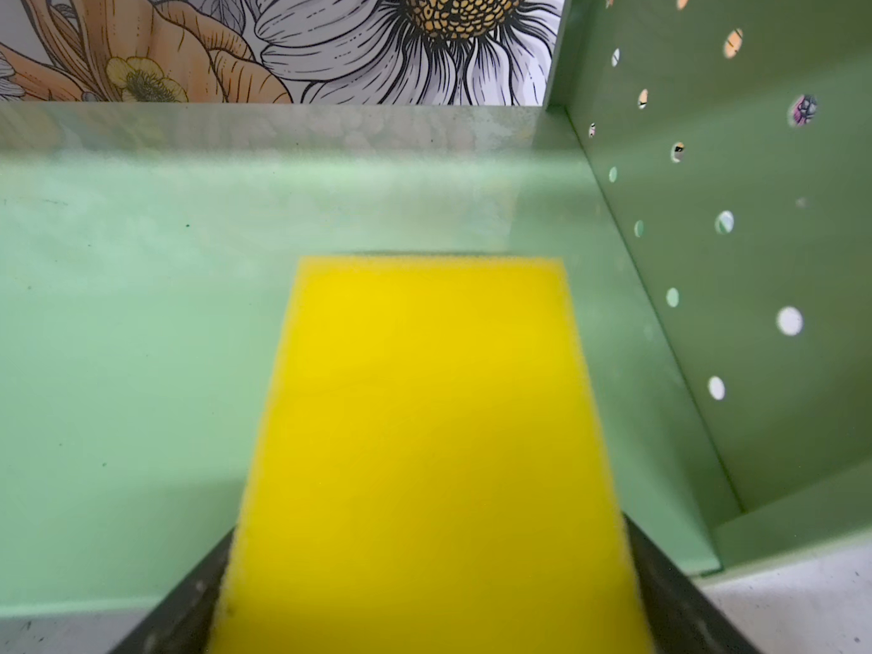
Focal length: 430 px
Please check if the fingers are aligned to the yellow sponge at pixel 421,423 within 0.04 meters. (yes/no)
yes

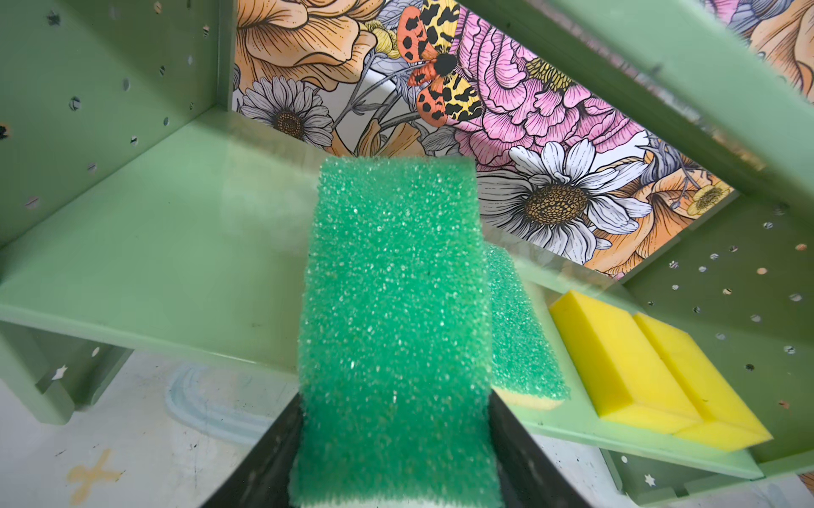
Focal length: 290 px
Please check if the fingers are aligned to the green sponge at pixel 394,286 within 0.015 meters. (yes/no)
no

